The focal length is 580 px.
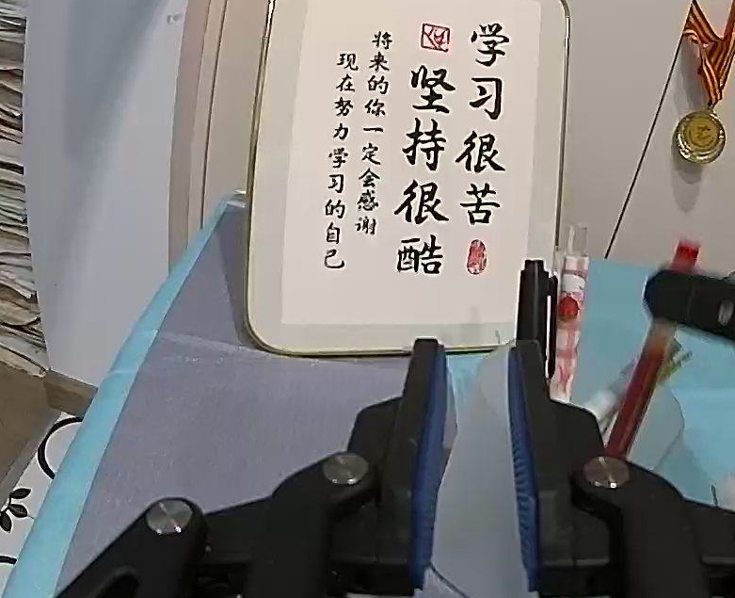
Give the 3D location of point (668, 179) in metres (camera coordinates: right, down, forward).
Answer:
(0.361, -0.139, 0.616)

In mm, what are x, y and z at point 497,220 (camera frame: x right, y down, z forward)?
(77, -46, 335)

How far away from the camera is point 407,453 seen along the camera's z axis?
87 mm

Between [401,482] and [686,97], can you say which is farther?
[686,97]

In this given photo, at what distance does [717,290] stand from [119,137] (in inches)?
24.94

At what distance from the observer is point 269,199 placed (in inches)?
11.74

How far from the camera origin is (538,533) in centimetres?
7.2

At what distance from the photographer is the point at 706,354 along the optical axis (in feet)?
1.236

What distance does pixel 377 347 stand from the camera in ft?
1.072

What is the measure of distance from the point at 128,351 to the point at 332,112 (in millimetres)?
169

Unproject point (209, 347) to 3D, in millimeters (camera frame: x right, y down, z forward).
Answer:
(-87, 28, 308)

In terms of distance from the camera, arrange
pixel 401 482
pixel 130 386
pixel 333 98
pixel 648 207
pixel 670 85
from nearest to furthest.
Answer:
pixel 401 482, pixel 130 386, pixel 333 98, pixel 670 85, pixel 648 207

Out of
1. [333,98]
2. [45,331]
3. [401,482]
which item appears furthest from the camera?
[45,331]

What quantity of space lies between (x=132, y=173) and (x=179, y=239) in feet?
0.340

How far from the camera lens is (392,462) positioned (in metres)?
0.086

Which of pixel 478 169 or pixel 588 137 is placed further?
pixel 588 137

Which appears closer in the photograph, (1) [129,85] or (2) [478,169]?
(2) [478,169]

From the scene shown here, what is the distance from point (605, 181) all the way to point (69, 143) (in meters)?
0.652

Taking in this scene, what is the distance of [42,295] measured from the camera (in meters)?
0.752

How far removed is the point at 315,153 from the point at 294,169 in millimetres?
15

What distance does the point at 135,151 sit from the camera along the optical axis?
0.614 m

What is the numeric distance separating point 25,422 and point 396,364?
79.0cm

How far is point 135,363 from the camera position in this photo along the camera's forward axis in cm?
28.3
